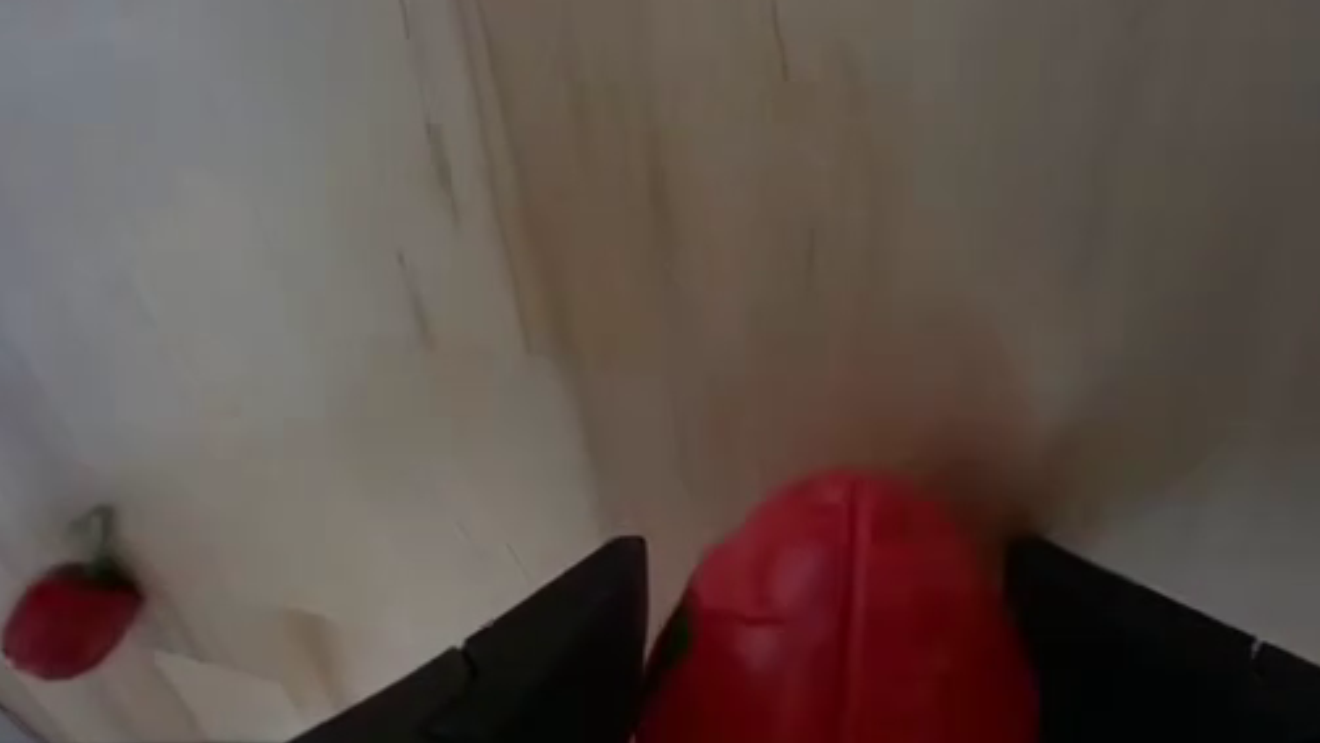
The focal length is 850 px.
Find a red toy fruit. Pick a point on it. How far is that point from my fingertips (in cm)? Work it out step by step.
Where the fingertips would meet: pixel (830, 585), depth ~ 11.0 cm
Red toy fruit: pixel (835, 741), depth ~ 8.2 cm
Forward = object depth - fingertip depth = 8.2 - 11.0 = -2.8 cm
Right of the fingertips ~ -0.2 cm
Down from the fingertips ~ 1.0 cm
Total distance = sqrt(forward**2 + right**2 + down**2) = sqrt((-2.8)**2 + (-0.2)**2 + 1.0**2) = 3.0 cm
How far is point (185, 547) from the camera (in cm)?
16.6
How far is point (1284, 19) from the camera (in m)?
0.067
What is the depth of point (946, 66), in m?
0.076
